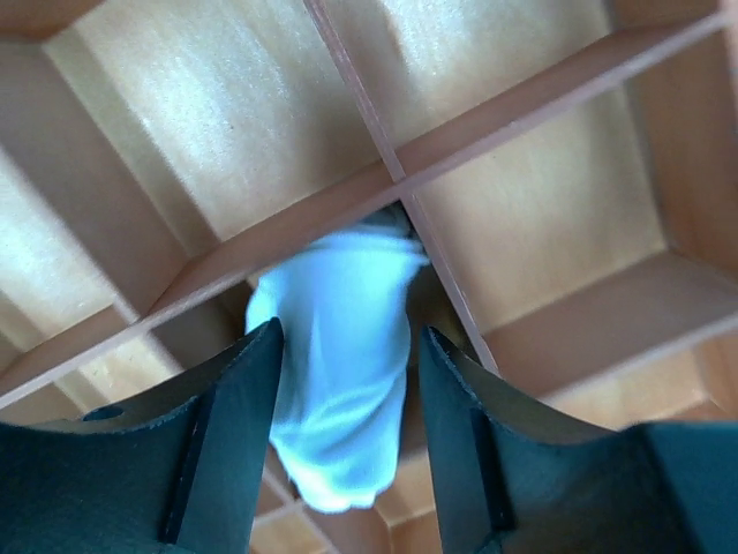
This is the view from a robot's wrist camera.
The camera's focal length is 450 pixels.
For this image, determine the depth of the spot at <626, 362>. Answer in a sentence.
The camera sees the spot at <626, 362> at a depth of 14.0 cm.
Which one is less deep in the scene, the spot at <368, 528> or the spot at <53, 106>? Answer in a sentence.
Between the spot at <53, 106> and the spot at <368, 528>, the nearer to the camera turns out to be the spot at <53, 106>.
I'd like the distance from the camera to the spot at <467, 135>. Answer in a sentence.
From the viewpoint of this photo, the spot at <467, 135> is 12.3 cm away.
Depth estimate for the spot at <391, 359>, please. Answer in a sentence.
The estimated depth of the spot at <391, 359> from the camera is 14.3 cm.
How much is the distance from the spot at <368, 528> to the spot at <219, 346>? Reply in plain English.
Straight-line distance, the spot at <368, 528> to the spot at <219, 346>: 11.5 cm.
